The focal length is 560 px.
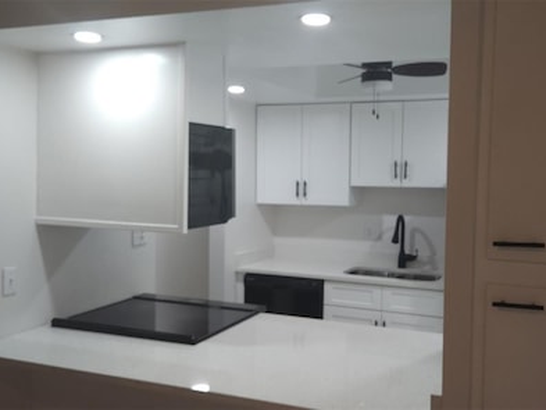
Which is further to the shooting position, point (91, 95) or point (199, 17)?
point (91, 95)

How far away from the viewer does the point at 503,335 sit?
1.49 m

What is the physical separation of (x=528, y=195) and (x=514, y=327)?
361 mm

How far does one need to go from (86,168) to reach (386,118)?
2.60 m

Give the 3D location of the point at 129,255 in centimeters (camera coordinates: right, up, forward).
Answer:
(-71, -25, 284)

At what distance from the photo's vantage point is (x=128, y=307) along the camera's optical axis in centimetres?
266

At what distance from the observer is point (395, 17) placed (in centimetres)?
173

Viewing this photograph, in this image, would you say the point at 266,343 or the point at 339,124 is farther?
the point at 339,124

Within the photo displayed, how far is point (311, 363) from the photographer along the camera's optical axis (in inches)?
77.5

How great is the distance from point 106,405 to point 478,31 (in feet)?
6.48

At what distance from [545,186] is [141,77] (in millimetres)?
1474

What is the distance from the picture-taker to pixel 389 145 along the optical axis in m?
4.26

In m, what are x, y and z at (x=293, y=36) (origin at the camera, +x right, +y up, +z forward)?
(0.08, 0.61, 2.01)

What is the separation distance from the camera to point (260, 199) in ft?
15.7

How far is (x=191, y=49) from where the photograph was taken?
6.88 ft

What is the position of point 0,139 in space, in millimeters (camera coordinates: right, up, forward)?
(-1068, 257, 2274)

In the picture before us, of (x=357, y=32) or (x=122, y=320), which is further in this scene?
(x=122, y=320)

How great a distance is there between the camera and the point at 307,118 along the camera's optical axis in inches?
179

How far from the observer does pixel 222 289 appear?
4340 mm

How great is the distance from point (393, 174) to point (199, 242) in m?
1.56

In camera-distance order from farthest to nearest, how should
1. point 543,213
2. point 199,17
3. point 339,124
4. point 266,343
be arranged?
point 339,124 > point 266,343 > point 199,17 > point 543,213

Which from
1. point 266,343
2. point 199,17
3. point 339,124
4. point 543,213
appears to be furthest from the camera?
point 339,124

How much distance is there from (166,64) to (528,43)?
126 centimetres
